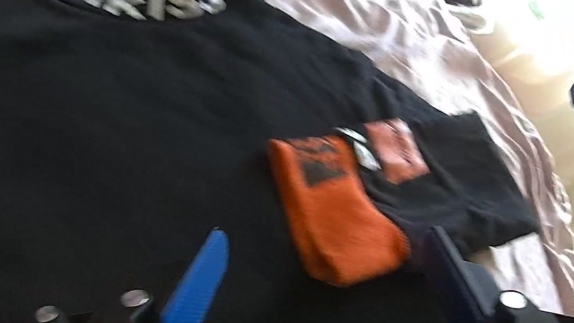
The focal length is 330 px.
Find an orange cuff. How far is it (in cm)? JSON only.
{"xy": [339, 212], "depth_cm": 17.6}
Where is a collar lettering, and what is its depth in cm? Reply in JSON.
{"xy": [157, 0], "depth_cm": 17.5}
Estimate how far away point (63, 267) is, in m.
0.093
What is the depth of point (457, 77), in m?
0.417
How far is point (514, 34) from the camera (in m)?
1.414
